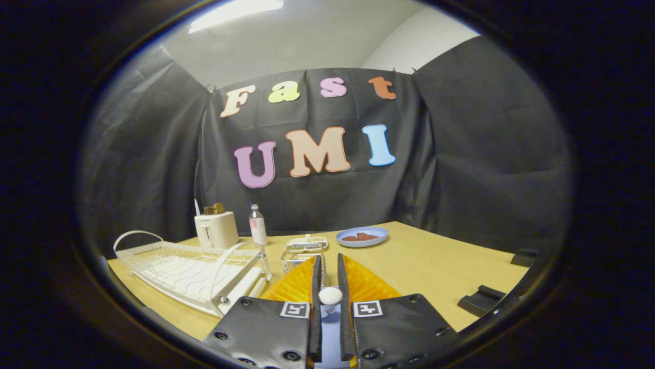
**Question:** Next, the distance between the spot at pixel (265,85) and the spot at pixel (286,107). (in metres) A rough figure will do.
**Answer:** 0.36 metres.

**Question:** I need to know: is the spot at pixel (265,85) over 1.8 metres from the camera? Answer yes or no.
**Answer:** No.

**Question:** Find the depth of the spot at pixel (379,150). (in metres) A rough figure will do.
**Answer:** 1.00 metres.

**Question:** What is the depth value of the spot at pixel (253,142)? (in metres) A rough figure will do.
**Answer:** 0.99 metres.

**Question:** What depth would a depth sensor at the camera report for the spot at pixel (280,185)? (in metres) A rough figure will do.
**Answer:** 1.01 metres.

